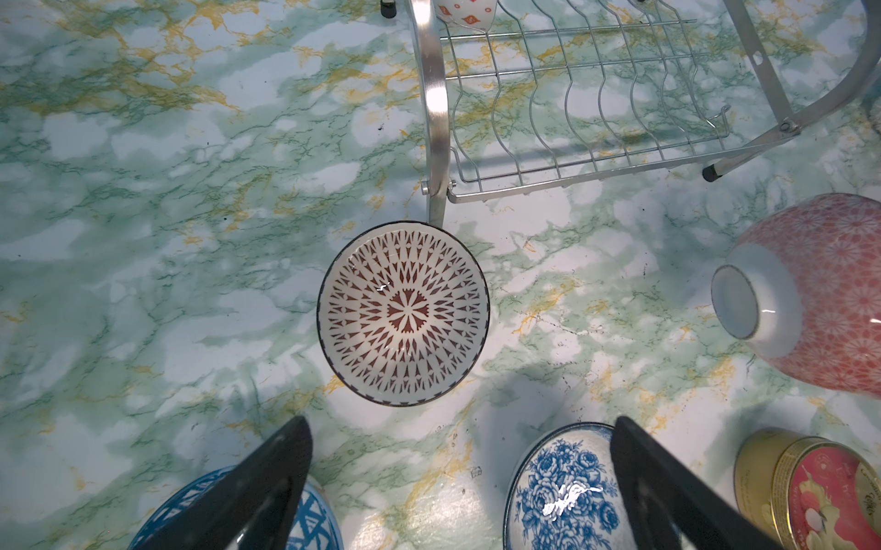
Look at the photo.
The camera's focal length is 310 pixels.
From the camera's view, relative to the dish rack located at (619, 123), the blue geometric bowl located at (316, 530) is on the left.
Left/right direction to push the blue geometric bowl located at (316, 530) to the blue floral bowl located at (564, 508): right.
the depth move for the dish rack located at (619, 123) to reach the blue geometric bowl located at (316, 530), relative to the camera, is closer
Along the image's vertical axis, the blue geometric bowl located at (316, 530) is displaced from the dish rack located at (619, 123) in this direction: down.
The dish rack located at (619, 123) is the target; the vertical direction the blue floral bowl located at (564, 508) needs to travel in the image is up.
